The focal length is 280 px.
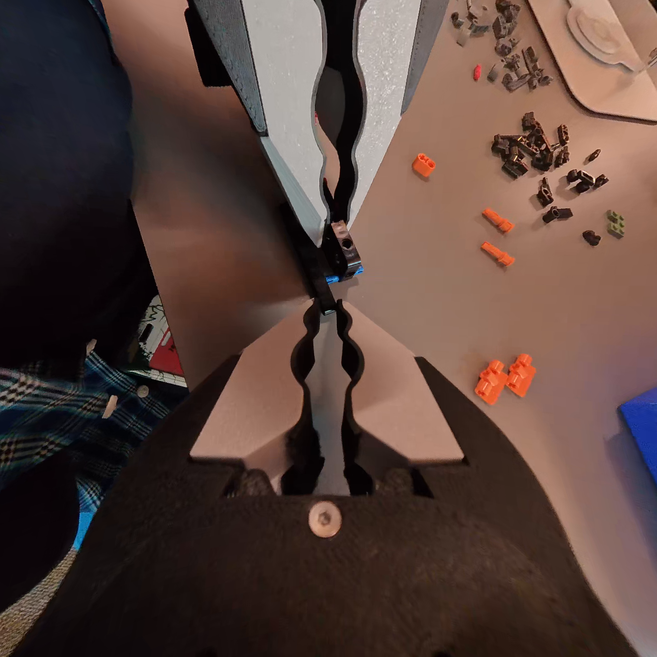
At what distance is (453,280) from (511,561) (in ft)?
0.556

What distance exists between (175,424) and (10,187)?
100mm

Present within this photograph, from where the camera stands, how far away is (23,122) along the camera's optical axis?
0.310 feet

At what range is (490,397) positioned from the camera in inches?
6.64

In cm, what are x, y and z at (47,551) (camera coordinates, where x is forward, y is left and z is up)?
(10.6, 10.8, -8.5)

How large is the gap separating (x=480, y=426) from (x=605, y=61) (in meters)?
0.499

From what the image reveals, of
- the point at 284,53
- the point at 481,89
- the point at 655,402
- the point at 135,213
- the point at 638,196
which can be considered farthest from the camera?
the point at 638,196

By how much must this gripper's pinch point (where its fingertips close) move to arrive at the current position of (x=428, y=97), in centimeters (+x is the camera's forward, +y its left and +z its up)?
(7.6, -8.3, 17.7)

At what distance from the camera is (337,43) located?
0.106m

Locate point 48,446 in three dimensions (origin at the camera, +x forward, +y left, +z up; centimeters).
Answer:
(10.5, 10.7, -4.5)

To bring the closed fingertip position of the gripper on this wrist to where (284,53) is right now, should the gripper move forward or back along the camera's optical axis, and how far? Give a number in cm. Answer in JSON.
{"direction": "back", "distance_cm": 6.1}

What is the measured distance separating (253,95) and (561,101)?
35.9cm

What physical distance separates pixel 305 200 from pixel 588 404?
0.755 ft

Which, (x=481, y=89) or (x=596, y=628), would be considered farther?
(x=481, y=89)

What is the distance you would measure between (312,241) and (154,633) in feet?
0.482

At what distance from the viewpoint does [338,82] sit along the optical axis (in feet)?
0.421

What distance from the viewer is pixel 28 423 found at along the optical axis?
0.092m

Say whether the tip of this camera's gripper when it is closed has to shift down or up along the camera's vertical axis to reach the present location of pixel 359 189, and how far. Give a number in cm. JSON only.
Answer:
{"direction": "up", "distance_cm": 5.4}

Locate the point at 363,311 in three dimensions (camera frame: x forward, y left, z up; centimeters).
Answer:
(16.4, -2.1, 1.0)

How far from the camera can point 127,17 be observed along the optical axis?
17.0cm

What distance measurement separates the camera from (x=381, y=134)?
0.123 metres

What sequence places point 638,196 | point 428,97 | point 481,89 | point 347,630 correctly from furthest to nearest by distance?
point 638,196 → point 481,89 → point 428,97 → point 347,630

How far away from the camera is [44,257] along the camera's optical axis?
109 mm

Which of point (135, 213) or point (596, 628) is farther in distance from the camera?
point (135, 213)

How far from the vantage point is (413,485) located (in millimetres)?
61

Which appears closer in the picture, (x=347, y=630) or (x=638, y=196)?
(x=347, y=630)

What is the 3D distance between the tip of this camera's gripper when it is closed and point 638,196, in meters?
0.355
